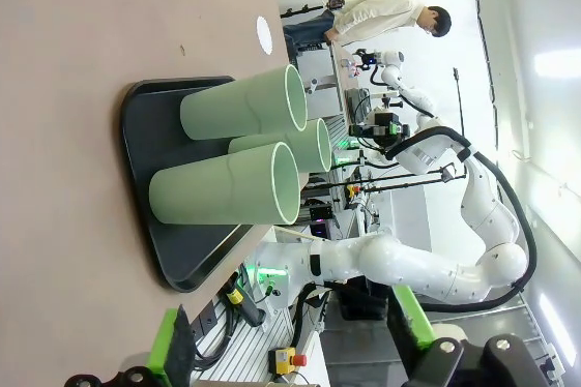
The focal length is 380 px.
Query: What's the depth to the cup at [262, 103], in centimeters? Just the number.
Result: 42.5
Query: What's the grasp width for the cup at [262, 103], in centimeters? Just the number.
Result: 6.7
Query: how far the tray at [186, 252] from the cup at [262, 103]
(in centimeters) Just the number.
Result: 21.2
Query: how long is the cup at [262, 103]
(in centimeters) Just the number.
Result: 16.5
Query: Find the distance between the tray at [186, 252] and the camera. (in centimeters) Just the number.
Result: 46.0
